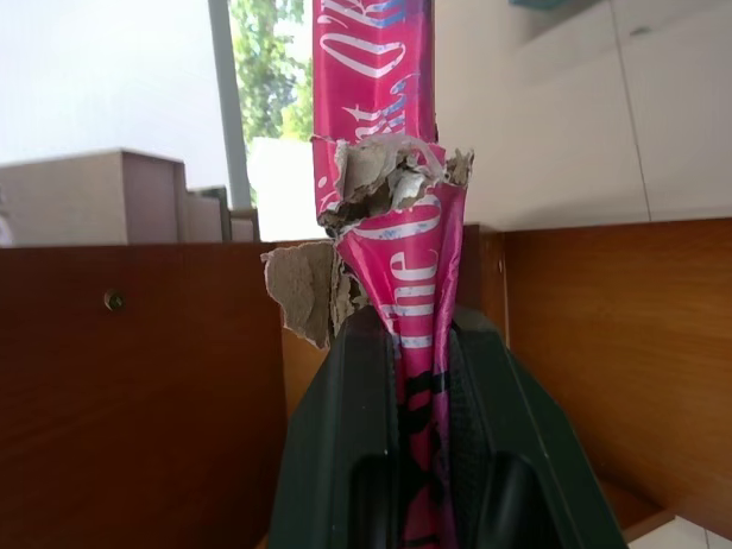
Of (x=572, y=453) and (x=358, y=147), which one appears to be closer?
(x=572, y=453)

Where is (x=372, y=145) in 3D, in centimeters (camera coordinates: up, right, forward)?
(2.4, 0.1, 8.7)

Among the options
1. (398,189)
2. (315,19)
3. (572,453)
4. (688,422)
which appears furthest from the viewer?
(688,422)

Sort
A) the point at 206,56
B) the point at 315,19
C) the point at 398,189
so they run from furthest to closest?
the point at 206,56 → the point at 315,19 → the point at 398,189

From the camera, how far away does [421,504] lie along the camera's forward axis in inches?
3.05

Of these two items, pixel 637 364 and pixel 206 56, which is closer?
pixel 637 364

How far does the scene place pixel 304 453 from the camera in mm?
61

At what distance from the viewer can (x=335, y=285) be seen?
0.365 ft

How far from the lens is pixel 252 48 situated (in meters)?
0.80

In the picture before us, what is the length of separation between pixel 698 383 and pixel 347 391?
0.787 feet

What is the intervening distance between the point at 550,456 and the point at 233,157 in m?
0.76

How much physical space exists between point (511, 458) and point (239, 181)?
74.4 cm

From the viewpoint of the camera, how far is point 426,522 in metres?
0.08

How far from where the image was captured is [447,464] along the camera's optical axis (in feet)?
0.25

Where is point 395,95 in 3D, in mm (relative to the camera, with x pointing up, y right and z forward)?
(41, 7, 109)

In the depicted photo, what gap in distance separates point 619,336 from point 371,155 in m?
0.24

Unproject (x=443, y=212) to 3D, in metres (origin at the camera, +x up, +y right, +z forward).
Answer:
(0.011, 0.014, 0.083)

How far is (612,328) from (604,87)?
13.9 centimetres

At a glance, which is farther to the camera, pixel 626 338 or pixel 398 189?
pixel 626 338

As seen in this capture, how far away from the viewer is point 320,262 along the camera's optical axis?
0.365 ft

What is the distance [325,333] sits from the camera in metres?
0.11

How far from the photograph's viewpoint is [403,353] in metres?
0.08
